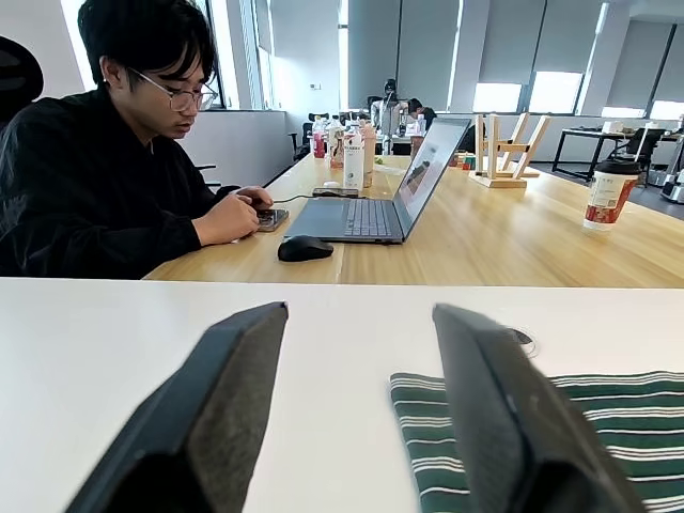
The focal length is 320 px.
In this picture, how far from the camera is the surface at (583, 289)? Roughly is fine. about 42 cm
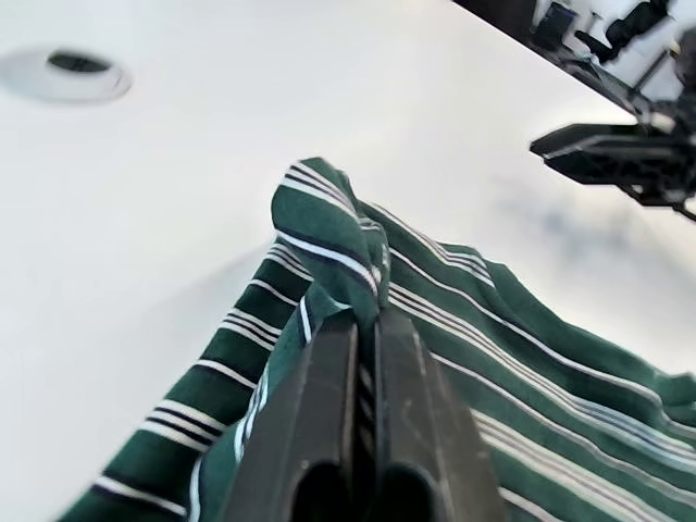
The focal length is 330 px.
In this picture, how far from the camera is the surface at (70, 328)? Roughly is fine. about 11 cm
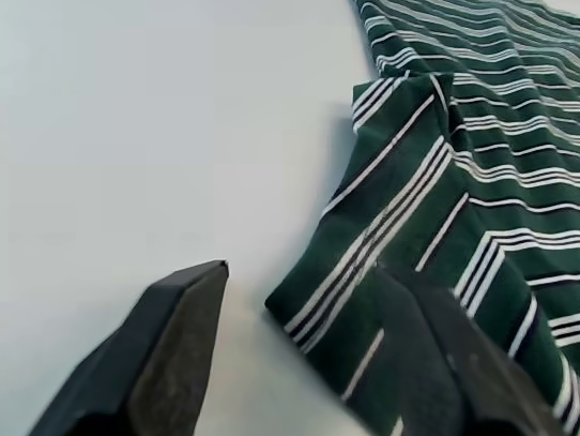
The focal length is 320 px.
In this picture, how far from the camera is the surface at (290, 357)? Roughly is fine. about 10 cm
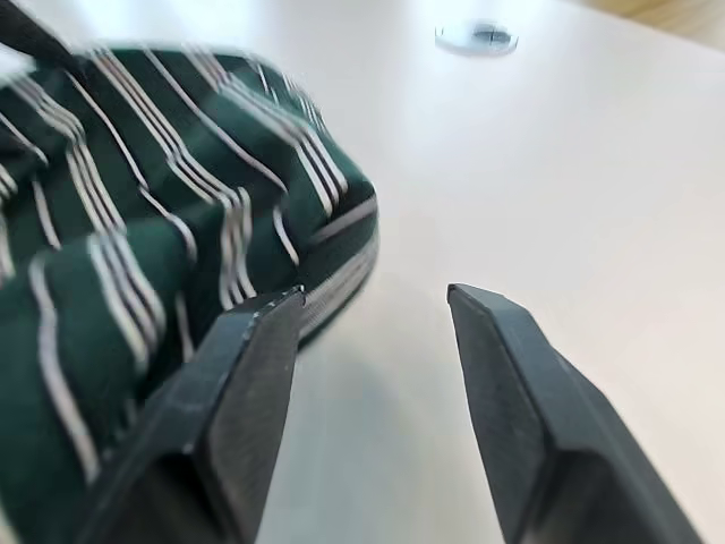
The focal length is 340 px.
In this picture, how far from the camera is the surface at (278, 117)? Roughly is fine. about 14 cm
